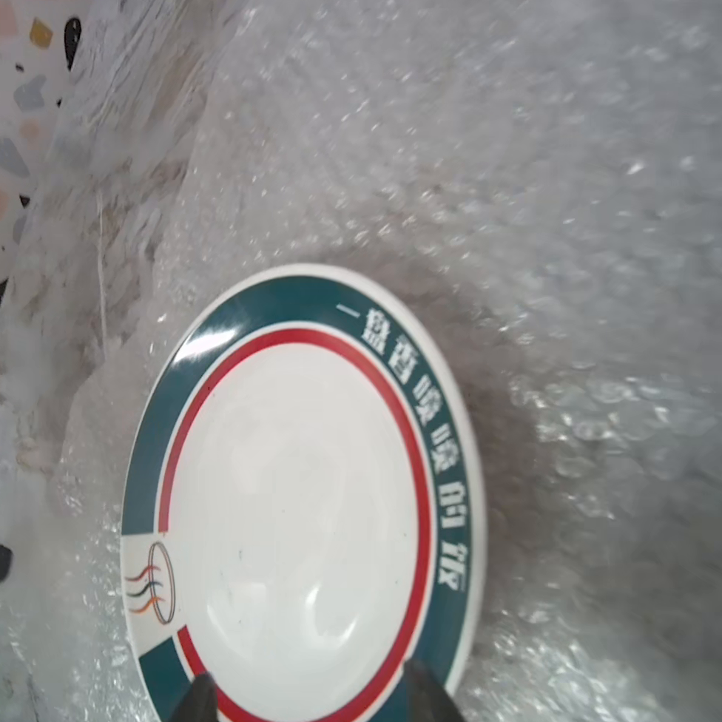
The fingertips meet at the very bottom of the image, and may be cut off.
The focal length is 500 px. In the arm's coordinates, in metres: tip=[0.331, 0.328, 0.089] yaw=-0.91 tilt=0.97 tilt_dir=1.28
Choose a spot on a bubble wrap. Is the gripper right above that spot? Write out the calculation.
Bubble wrap: pixel (686, 189)
Where the gripper would land: (469, 652)
Gap right in the picture ≈ 0.069 m
Gap up in the picture ≈ 0.110 m
Picture right, in the arm's axes = (cos(yaw), sin(yaw)) = (cos(-0.91), sin(-0.91)) = (0.614, -0.790)
Picture up, in the arm's axes = (-sin(yaw), cos(yaw)) = (0.790, 0.614)
Move = gap right × picture right + gap up × picture up = 0.069 × (0.614, -0.790) + 0.110 × (0.790, 0.614) = (0.129, 0.013) m
Target = tip + move = (0.331, 0.328) + (0.129, 0.013) = (0.460, 0.341) m
Distance to move = √(0.129² + 0.013²) = 0.130 m
Lined up (within 0.02 m)? 0.130 ≥ 0.02, so no
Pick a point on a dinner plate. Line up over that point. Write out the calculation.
Dinner plate: pixel (305, 504)
Where the gripper would land: (469, 652)
Gap right in the picture ≈ -0.057 m
Gap up in the picture ≈ 0.043 m
Picture right, in the arm's axes = (cos(yaw), sin(yaw)) = (cos(-0.91), sin(-0.91)) = (0.614, -0.790)
Picture up, in the arm's axes = (-sin(yaw), cos(yaw)) = (0.790, 0.614)
Move = gap right × picture right + gap up × picture up = -0.057 × (0.614, -0.790) + 0.043 × (0.790, 0.614) = (-0.001, 0.071) m
Target = tip + move = (0.331, 0.328) + (-0.001, 0.071) = (0.330, 0.399) m
Distance to move = √((-0.001)² + 0.071²) = 0.071 m
Lined up to begin with (within 0.02 m)? 0.071 ≥ 0.02, so no
